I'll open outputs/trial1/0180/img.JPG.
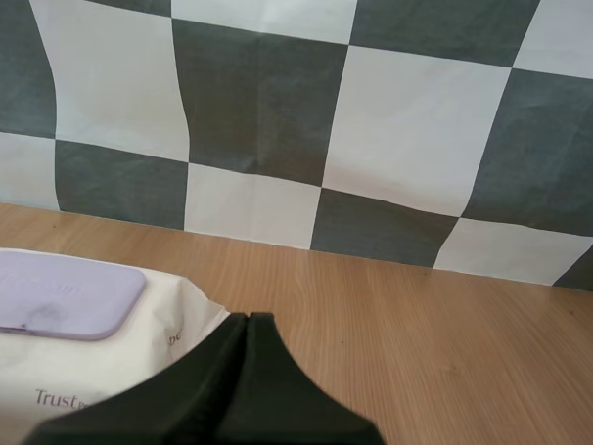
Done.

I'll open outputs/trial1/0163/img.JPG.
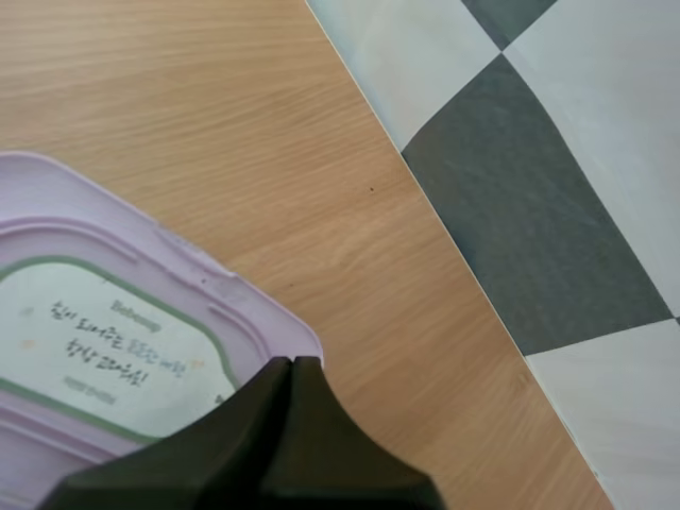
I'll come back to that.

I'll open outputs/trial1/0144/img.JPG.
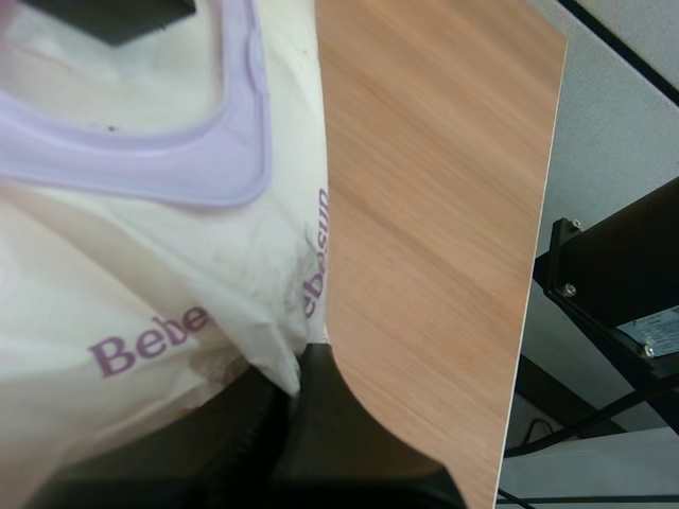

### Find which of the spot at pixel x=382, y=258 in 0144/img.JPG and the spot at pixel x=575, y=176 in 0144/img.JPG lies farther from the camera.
spot at pixel x=575, y=176 in 0144/img.JPG

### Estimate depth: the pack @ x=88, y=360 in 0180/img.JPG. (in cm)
19.7

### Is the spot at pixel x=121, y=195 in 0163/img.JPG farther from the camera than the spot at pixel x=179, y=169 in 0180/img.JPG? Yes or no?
No

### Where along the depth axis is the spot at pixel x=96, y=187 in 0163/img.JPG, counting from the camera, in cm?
19.3

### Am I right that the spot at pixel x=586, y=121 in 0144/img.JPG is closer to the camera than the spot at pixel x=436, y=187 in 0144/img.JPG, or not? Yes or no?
No

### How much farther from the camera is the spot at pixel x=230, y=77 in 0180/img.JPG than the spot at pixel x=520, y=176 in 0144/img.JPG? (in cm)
5.2

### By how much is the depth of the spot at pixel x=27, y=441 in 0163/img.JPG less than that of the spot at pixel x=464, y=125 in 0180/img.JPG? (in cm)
22.5

